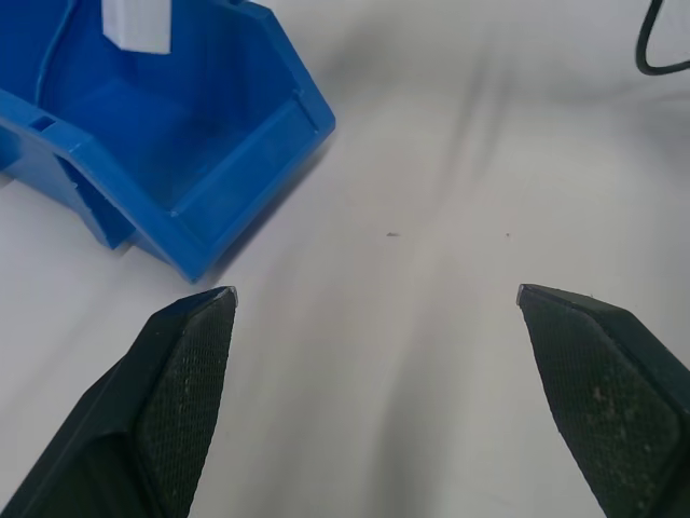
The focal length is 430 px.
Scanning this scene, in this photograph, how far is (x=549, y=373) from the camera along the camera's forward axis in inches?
3.51

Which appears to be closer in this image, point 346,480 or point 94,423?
point 94,423

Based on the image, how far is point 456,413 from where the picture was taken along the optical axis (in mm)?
173

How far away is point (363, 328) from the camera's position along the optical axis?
0.632 feet

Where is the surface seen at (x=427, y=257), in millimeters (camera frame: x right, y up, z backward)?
(41, 2, -215)

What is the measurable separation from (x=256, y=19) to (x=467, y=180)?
0.458 feet

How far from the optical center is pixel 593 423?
0.07 meters

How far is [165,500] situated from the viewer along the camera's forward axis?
6.3 centimetres

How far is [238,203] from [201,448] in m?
0.14

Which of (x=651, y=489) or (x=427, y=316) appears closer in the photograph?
(x=651, y=489)

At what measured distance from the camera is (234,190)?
0.20 meters

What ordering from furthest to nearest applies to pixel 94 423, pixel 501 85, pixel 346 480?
1. pixel 501 85
2. pixel 346 480
3. pixel 94 423

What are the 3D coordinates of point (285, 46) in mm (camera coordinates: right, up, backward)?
(-30, 107, -211)

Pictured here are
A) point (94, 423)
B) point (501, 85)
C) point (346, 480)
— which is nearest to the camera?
point (94, 423)

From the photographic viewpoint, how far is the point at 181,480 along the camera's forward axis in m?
0.07

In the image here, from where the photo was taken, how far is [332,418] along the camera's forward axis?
0.17 metres

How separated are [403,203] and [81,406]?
196 mm

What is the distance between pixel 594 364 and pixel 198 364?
70 millimetres

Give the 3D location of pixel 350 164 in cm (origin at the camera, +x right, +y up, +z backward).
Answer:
(0.3, 5.7, -25.2)

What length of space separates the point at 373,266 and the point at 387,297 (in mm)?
18

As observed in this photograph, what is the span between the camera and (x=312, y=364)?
0.594ft

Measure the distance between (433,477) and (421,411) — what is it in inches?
0.97

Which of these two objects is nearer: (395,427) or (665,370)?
(665,370)
